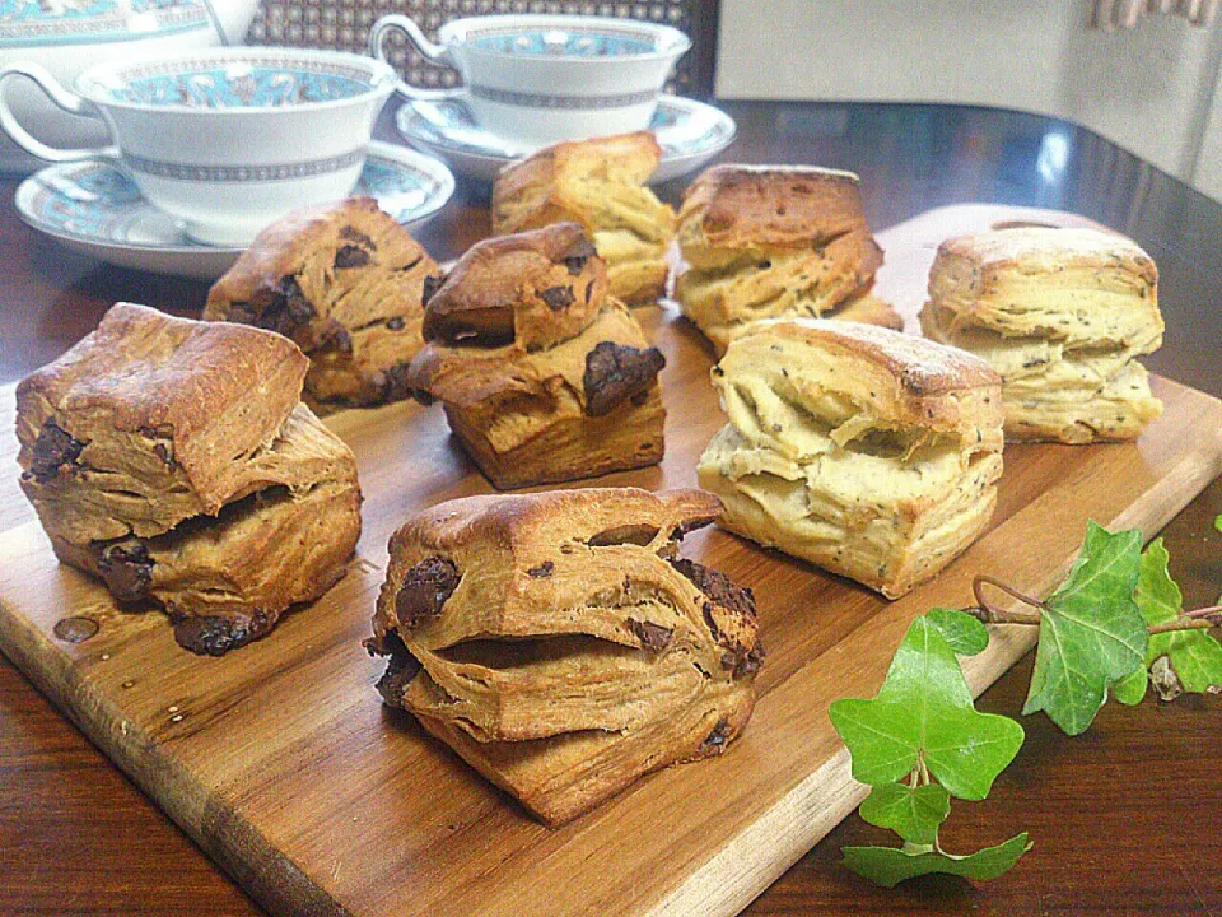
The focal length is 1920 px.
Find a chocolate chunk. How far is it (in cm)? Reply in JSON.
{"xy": [220, 632], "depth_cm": 42.2}
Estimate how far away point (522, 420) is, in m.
0.473
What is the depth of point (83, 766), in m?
0.405
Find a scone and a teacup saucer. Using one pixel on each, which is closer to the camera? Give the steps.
Scone: pixel (567, 641), depth ≈ 39.3 cm
Teacup saucer: pixel (164, 242), depth ≈ 57.8 cm
Depths: 39.3 < 57.8
Closer: scone
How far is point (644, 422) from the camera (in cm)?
48.2
